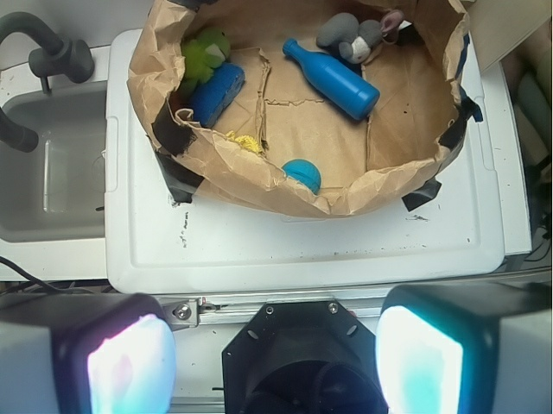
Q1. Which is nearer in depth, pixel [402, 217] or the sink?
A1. pixel [402, 217]

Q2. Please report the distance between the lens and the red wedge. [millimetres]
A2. Red wedge not visible

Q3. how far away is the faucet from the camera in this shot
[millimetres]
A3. 275

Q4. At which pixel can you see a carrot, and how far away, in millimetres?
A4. No carrot visible

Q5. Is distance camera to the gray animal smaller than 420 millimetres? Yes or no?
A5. Yes

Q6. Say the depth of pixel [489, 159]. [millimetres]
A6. 282

